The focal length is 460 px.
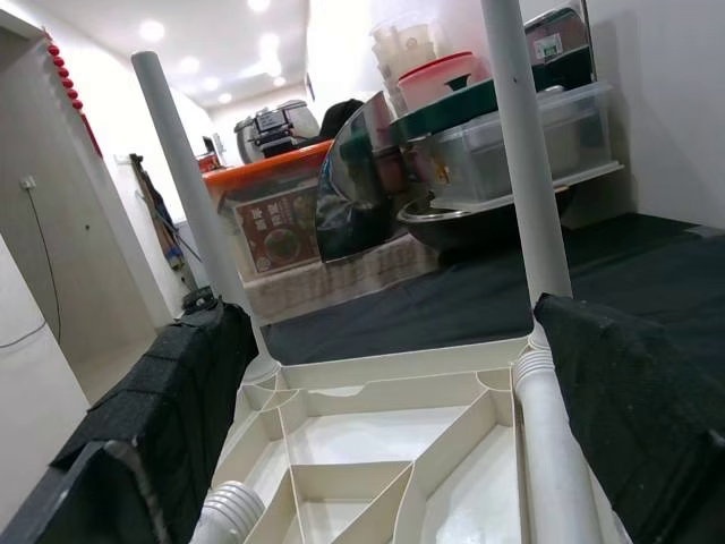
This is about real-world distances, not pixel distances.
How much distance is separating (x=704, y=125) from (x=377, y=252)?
0.70 m

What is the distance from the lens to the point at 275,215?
1146mm

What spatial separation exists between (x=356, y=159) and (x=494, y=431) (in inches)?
35.42

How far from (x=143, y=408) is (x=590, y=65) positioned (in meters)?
0.89

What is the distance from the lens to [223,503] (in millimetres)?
319

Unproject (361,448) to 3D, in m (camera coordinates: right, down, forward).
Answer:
(-0.004, 0.156, 0.399)

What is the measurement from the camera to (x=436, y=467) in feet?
1.10

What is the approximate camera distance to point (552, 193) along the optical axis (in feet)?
1.27

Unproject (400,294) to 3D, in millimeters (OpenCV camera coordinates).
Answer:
(54, 42, 753)

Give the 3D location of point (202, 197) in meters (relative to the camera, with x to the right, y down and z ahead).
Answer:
(-0.173, -0.073, 0.486)

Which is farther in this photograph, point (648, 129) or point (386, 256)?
point (386, 256)

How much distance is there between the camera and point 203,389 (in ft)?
0.26

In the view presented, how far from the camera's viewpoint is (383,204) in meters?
1.21

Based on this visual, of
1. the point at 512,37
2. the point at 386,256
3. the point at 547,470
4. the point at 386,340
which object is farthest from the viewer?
the point at 386,256

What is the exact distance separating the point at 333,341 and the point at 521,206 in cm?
34.3

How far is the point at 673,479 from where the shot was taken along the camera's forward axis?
0.202 feet

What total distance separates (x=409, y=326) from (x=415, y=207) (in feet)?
1.55

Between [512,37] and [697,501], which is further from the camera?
[512,37]

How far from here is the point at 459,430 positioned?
1.174 feet

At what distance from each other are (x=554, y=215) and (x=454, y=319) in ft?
0.80

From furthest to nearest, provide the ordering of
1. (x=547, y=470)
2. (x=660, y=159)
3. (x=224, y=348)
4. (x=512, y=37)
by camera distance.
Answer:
1. (x=660, y=159)
2. (x=512, y=37)
3. (x=547, y=470)
4. (x=224, y=348)

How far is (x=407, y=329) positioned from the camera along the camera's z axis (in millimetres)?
611

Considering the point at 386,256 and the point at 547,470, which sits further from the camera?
the point at 386,256
